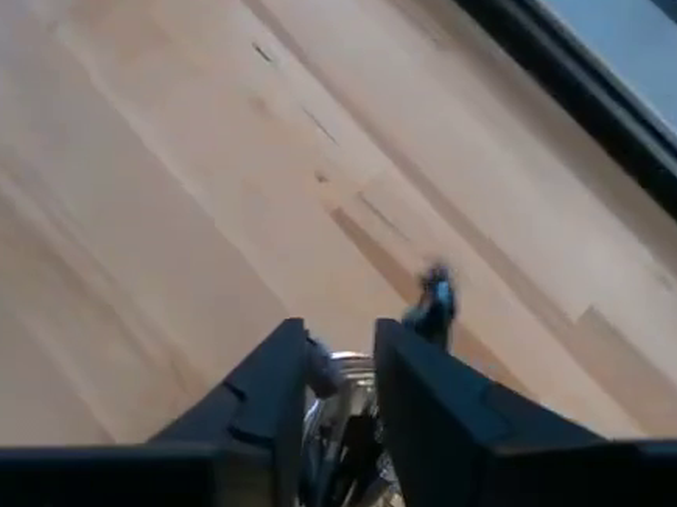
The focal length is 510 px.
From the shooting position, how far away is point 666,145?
261 mm

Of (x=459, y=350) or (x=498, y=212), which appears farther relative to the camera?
(x=498, y=212)

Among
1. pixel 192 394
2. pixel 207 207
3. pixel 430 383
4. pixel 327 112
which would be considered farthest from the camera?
pixel 327 112

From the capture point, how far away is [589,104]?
0.879ft

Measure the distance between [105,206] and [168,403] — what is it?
0.092m

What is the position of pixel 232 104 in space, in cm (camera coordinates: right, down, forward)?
(-5.2, -7.3, 24.4)

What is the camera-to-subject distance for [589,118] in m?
0.271

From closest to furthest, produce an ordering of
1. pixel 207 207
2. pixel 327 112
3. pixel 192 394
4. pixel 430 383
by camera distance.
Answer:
1. pixel 430 383
2. pixel 192 394
3. pixel 207 207
4. pixel 327 112

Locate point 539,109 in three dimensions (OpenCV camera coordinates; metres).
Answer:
(0.105, -0.076, 0.274)

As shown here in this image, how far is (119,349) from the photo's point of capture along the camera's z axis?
20.7 centimetres

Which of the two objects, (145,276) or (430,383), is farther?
(145,276)

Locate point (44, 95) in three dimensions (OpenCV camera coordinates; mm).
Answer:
(-140, -75, 228)

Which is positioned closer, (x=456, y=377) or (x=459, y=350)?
(x=456, y=377)

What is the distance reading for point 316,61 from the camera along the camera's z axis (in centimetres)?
25.8

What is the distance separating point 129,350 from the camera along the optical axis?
20.8cm

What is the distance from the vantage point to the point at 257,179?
0.237 metres

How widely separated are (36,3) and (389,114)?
0.608ft

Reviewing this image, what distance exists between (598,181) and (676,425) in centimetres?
12.2

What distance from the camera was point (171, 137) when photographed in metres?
0.234

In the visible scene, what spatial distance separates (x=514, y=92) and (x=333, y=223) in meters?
0.124

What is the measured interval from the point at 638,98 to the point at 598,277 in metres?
0.093

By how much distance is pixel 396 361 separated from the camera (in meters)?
0.089

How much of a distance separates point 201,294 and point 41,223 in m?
0.078
